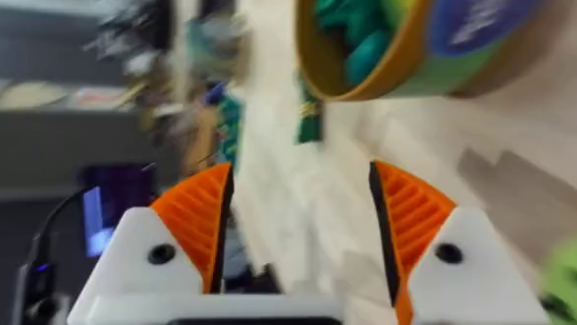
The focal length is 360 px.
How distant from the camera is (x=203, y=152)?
1.655m

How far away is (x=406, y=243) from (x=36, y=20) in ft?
13.939

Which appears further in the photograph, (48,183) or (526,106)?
(48,183)

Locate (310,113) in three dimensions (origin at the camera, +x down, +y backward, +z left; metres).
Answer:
(-0.060, -0.437, -0.027)

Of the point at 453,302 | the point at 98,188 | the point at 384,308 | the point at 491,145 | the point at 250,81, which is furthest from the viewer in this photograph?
the point at 98,188

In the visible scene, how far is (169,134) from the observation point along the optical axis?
2.632m

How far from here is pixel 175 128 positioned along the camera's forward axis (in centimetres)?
251.1

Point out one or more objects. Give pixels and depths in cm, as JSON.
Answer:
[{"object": "bucket", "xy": [448, 37], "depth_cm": 17.7}]

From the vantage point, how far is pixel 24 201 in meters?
3.308

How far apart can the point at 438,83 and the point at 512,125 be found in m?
0.056

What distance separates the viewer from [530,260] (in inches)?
8.31

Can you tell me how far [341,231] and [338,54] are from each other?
202 millimetres

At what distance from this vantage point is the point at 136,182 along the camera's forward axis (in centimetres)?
205.2

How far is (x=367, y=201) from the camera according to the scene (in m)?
0.356

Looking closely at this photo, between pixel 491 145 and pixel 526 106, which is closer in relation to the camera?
pixel 526 106

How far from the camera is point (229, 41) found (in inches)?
29.48

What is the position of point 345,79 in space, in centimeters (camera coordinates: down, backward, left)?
(-6.3, -26.9, -4.3)

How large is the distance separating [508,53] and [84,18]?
13.545ft
